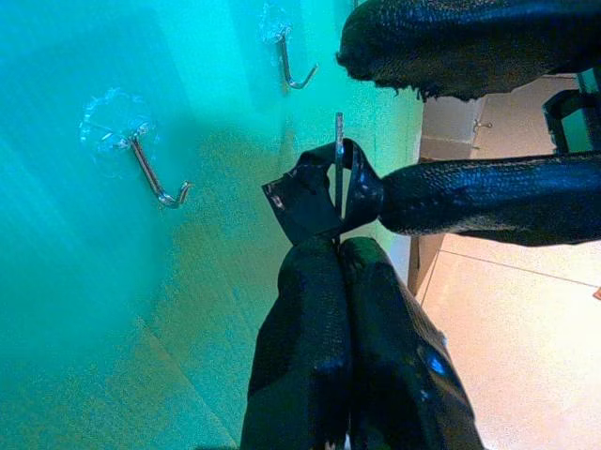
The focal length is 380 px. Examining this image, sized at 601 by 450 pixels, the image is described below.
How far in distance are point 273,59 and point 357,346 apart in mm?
158

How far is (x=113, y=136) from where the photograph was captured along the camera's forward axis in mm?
112

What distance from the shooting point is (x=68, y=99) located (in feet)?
0.32

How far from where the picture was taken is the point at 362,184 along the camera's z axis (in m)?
0.10

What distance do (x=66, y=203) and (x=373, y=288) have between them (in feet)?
0.28

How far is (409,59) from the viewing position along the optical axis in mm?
84

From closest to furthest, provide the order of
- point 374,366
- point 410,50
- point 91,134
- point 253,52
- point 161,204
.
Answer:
point 374,366
point 410,50
point 91,134
point 161,204
point 253,52

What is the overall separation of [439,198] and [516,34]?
1.47 inches

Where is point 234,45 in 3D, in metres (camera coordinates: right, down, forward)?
(-0.028, -0.073, 0.156)

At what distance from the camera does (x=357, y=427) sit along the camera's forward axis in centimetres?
6.4

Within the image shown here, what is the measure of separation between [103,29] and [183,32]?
31 millimetres

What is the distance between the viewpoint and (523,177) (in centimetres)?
8.4

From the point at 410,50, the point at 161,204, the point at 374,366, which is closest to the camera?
the point at 374,366

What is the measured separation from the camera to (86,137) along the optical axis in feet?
0.34

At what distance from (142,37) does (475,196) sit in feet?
0.34

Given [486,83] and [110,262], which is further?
[110,262]

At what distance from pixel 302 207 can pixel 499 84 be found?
0.200ft

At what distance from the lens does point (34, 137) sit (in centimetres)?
9.3

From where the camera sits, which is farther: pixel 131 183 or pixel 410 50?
pixel 131 183

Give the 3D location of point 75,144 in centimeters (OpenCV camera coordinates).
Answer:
(-6.1, -2.1, 10.3)

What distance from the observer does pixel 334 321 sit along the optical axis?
66 millimetres

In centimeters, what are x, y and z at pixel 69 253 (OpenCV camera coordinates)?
(-6.6, 0.8, 10.7)

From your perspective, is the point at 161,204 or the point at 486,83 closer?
the point at 486,83
